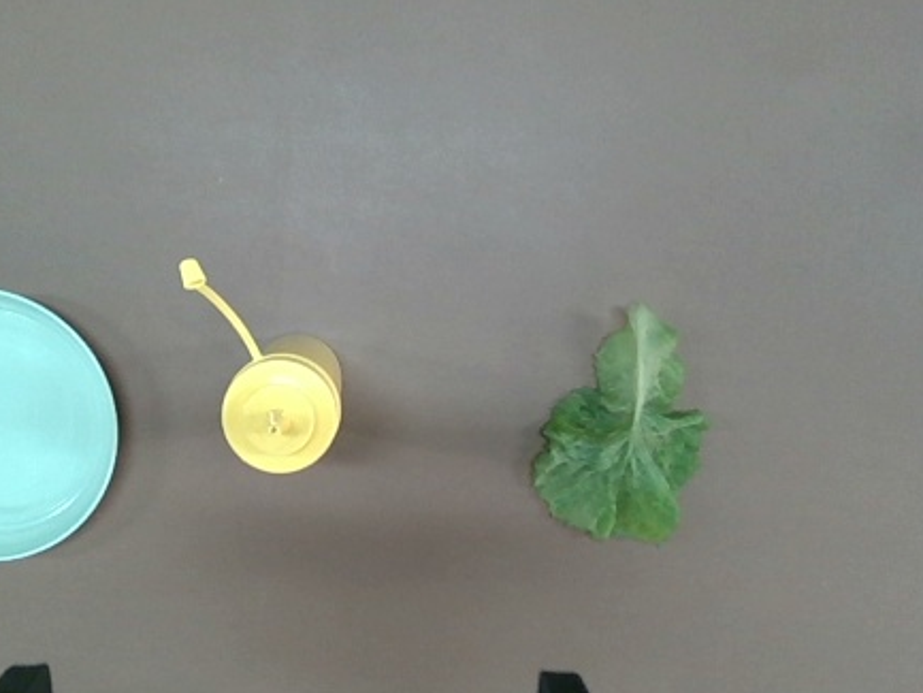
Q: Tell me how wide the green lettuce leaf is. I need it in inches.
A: 4.1 in
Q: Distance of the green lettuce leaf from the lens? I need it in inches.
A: 23.1 in
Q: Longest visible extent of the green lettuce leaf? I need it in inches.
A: 6.2 in
